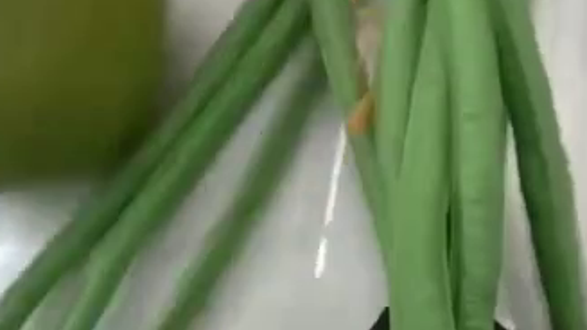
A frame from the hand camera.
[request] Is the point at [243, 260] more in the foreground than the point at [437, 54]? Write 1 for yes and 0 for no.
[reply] 0
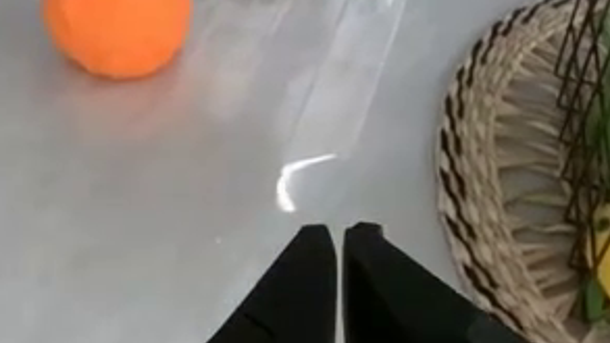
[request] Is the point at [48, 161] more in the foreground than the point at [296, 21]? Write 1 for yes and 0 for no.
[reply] 1
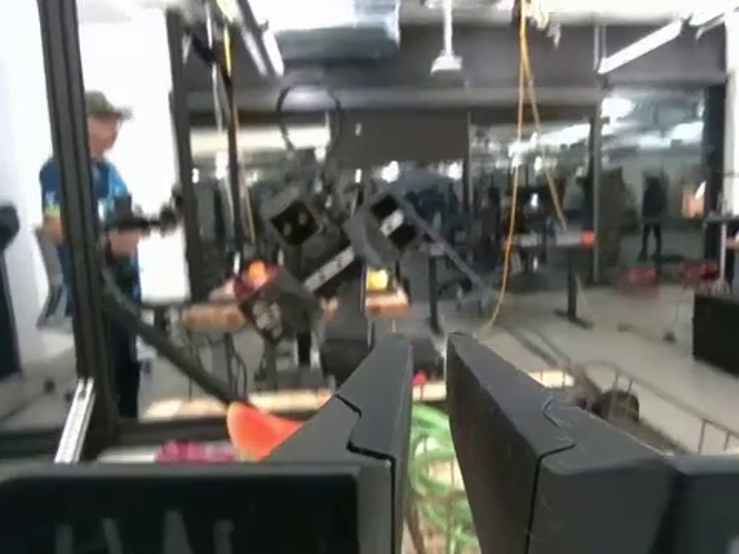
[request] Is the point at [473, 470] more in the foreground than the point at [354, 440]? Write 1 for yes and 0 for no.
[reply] 0
